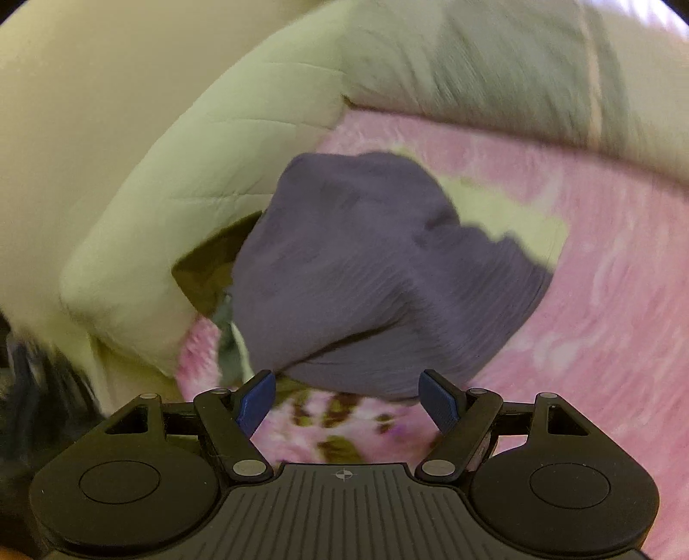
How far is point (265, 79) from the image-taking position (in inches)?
23.08

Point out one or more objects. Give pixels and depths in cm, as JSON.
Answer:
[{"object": "purple garment", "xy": [379, 266], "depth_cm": 34.6}]

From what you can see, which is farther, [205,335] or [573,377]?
[205,335]

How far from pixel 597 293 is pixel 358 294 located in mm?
314

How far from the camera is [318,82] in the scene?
64.3cm

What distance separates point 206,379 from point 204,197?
1.157 ft

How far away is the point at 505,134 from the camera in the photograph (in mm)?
485

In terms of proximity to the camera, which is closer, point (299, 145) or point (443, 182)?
point (443, 182)

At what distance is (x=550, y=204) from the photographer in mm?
399

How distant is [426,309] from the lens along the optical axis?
328 millimetres

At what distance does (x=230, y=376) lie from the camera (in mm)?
484

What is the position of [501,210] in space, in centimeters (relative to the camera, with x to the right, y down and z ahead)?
(23.7, -12.5, 43.4)

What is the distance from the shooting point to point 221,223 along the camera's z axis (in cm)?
59.9

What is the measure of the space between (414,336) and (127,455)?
12.28 inches

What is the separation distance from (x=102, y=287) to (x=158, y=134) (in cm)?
38.0

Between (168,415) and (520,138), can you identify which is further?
(520,138)

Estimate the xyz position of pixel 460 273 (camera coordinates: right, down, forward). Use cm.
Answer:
(13.5, -2.2, 36.3)

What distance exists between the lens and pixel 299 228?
46.4cm
